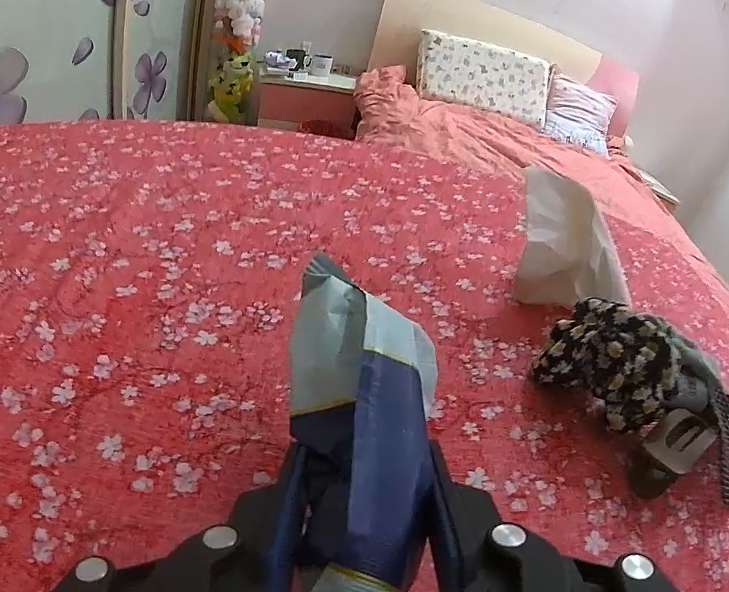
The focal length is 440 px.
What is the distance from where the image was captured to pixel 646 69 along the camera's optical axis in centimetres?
189.8

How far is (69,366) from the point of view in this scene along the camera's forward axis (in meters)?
0.154

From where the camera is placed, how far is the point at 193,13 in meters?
1.638

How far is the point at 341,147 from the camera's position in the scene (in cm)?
39.9

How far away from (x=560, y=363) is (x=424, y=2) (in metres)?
2.105

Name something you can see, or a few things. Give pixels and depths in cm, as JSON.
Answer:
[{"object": "dark flowered cloth", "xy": [615, 358], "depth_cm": 17.9}, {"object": "red flowered bedspread", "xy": [51, 329], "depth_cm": 16.5}]

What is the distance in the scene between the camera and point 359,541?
79 mm

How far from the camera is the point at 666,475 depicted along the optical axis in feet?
0.526

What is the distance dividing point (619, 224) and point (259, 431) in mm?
480

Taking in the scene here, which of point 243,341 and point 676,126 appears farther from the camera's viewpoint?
point 676,126

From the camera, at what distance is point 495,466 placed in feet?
0.544

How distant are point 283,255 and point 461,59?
6.293 feet

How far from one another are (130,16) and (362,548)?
164.5 centimetres

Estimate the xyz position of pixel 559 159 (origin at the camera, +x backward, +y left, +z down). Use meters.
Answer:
(-1.590, -0.787, -0.579)

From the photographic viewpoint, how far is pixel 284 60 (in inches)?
67.63

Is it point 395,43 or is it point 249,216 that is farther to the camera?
point 395,43

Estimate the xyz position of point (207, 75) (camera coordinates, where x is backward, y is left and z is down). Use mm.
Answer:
(-1875, 776, -1128)

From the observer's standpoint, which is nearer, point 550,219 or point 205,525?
point 205,525
